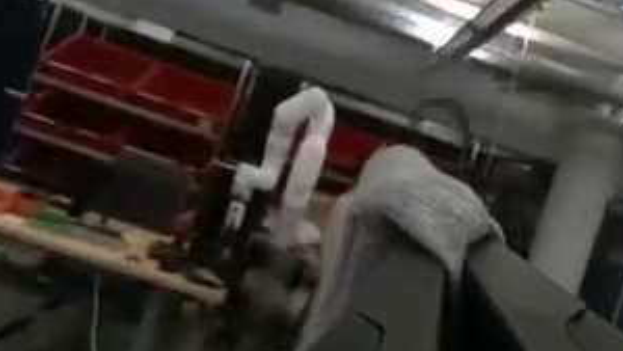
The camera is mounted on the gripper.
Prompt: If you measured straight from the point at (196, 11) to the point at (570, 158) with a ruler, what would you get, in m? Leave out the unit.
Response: 2.811

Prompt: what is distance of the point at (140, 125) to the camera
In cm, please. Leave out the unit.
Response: 428.2

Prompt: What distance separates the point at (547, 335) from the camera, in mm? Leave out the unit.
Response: 67

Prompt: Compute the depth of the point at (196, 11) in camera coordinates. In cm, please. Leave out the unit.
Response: 467.7

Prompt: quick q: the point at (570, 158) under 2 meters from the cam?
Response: no

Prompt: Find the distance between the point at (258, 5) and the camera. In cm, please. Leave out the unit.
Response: 470.9

